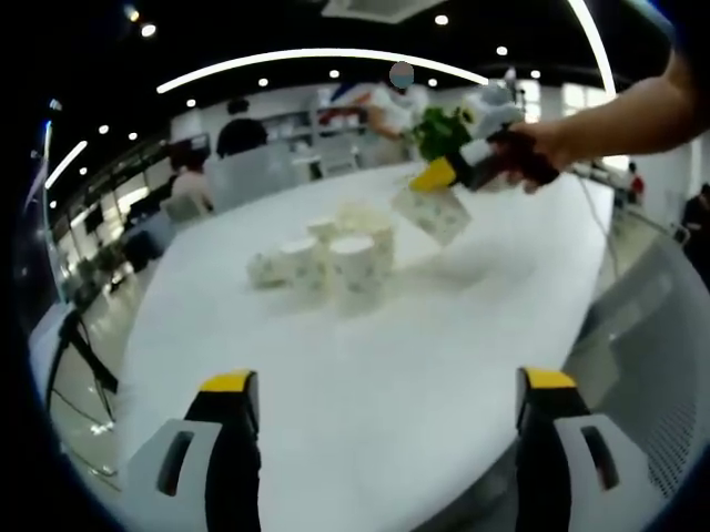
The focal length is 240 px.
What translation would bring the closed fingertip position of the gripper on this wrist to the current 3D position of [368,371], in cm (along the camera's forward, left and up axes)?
(9.6, 0.7, -4.9)

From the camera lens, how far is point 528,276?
1.039ft

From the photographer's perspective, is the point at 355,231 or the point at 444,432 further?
the point at 355,231

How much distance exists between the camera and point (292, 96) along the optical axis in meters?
3.86

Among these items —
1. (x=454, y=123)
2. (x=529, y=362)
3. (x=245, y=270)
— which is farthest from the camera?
(x=454, y=123)

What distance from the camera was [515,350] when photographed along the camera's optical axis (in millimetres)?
213

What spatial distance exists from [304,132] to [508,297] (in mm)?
5415

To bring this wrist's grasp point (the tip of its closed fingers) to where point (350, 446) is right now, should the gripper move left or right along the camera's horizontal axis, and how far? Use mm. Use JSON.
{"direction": "left", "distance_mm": 21}

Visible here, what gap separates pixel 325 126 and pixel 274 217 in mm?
5044

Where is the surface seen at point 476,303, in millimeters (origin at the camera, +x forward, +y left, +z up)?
(285, -127, -40)

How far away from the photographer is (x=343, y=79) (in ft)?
13.99

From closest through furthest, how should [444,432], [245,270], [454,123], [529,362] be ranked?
1. [444,432]
2. [529,362]
3. [245,270]
4. [454,123]

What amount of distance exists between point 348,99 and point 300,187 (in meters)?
5.16

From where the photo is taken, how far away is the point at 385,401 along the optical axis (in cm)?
19.0

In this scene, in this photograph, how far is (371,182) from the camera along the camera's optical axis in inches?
37.51

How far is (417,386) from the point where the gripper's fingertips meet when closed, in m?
0.10

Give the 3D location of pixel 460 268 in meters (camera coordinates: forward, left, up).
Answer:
(0.355, -0.129, 0.005)

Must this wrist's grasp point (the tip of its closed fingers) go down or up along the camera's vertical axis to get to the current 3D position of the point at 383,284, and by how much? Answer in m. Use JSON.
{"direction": "up", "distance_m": 0.033}

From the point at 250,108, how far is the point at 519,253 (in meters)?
5.42

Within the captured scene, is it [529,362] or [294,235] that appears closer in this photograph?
[529,362]

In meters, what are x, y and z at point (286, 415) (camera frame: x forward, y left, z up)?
(0.180, 0.086, -0.134)

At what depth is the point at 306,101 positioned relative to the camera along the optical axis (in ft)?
13.38

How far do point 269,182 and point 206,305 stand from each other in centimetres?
88.4

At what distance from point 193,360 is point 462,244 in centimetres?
48.0

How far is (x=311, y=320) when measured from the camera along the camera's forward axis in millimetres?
289

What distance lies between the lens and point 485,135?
0.814ft

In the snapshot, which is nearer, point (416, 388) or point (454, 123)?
point (416, 388)
